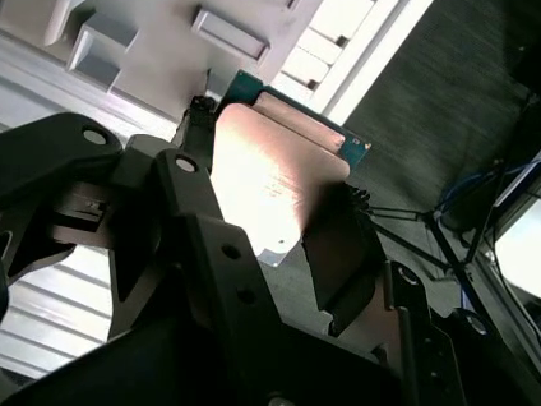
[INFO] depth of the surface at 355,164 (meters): 0.149
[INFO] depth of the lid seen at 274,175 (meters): 0.148
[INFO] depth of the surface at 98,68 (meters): 0.365
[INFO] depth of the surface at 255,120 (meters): 0.138
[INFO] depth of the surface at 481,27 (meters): 1.216
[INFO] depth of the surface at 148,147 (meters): 0.117
